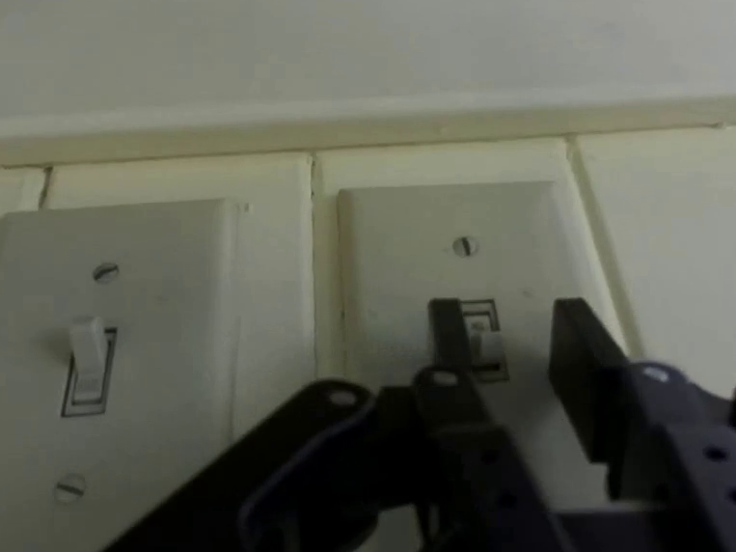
quick check: the white toggle seen at column 89, row 356 or the raised rail seen at column 379, row 54 closer to cam?
1: the white toggle
2: the raised rail
1: the white toggle

Please tell me whether the surface at column 508, row 190 or the surface at column 286, row 377 is farther from the camera.
1: the surface at column 286, row 377
2: the surface at column 508, row 190
2: the surface at column 508, row 190

Estimate depth: the surface at column 265, row 316.
1: 19.2 centimeters
2: 32.9 centimeters
1: 19.2 centimeters

